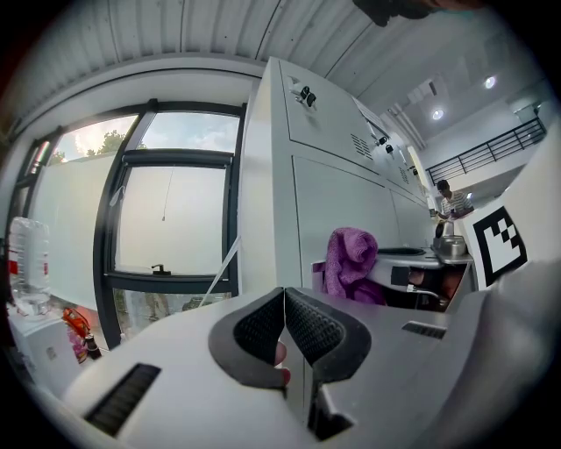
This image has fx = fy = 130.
1. How much distance separates the camera from the surface at 216,153? Use cm. Just the number.
82.0
2. Is the surface at 322,221 in front of the surface at 358,125, as seen from the camera?
yes
3. Please compute the straight-line distance between the surface at 310,211 and the surface at 358,125. Use cm. Just the number.
36.4
4. Tell me the distance from the viewpoint to the surface at 306,266. Use cm. Just the number.
14.8
5. Work out how far the surface at 314,272 is from the camera's viewpoint. Use cm. Just the number.
15.0
6. Determine the distance from the surface at 322,221 to the surface at 216,153. Use cm. Just the number.
96.1
